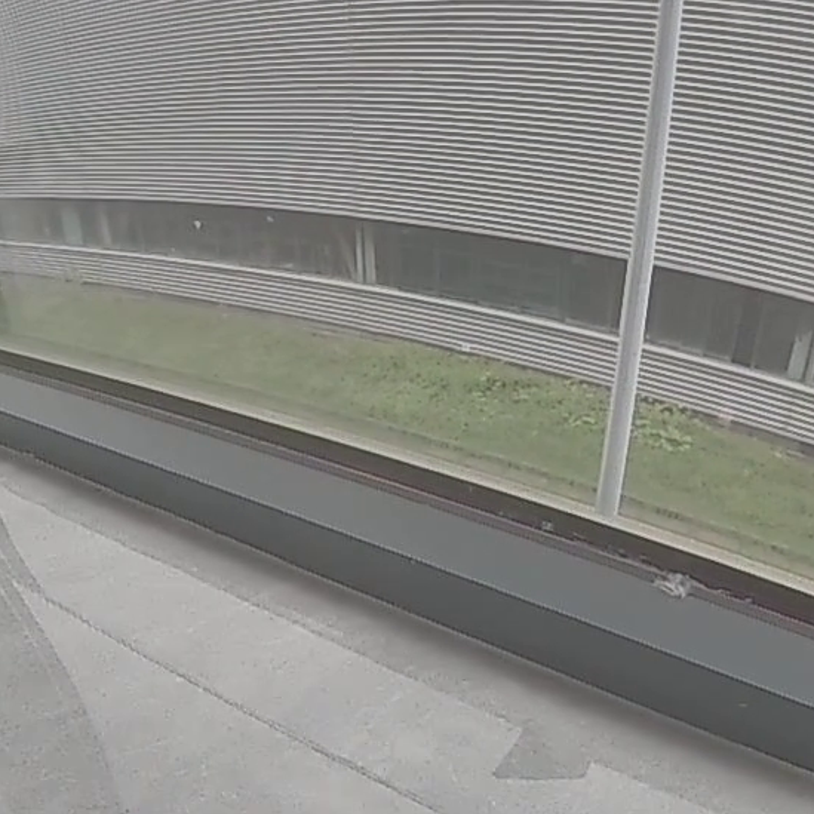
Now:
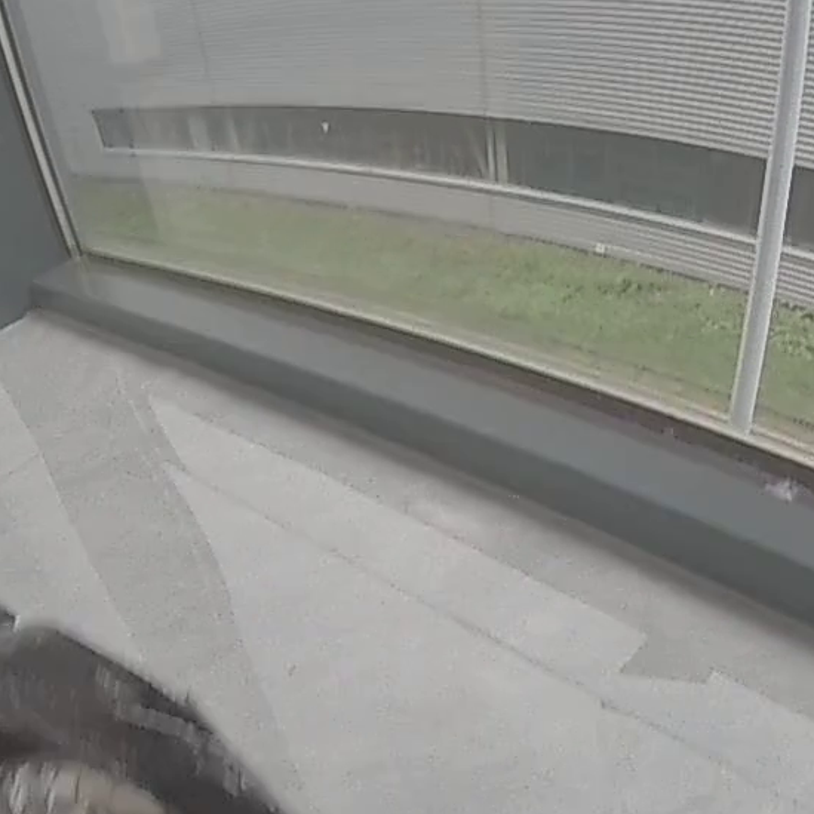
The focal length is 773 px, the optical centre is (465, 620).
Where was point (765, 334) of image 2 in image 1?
[629, 428]
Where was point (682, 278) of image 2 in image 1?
[545, 375]
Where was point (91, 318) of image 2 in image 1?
out of view
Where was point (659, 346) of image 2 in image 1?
[525, 443]
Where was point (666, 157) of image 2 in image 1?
[534, 249]
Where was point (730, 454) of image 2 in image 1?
[613, 547]
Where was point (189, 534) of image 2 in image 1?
[26, 644]
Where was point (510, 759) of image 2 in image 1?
out of view
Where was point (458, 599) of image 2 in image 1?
[318, 714]
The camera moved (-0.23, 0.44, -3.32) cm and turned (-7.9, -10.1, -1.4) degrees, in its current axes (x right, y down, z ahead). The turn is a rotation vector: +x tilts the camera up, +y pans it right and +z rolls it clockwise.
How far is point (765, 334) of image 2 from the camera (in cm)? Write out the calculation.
In image 1: (629, 428)
Lens distortion: too large to triangulate
Depth by eye: about 46.1 cm
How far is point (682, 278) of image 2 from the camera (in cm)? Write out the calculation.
In image 1: (545, 375)
Lens distortion: too large to triangulate
Depth by eye: about 47.5 cm
